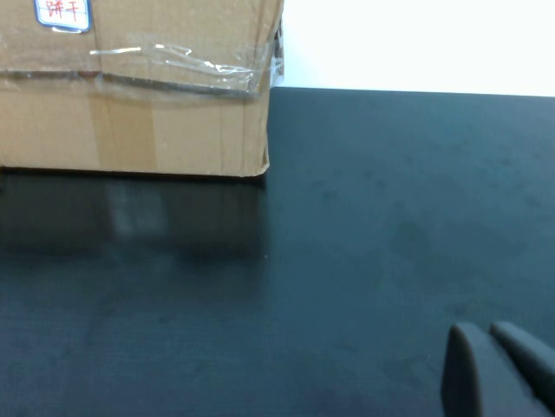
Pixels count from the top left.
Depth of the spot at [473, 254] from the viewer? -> approx. 40.1 centimeters
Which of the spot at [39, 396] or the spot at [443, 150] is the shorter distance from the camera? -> the spot at [39, 396]
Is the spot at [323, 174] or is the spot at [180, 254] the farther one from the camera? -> the spot at [323, 174]
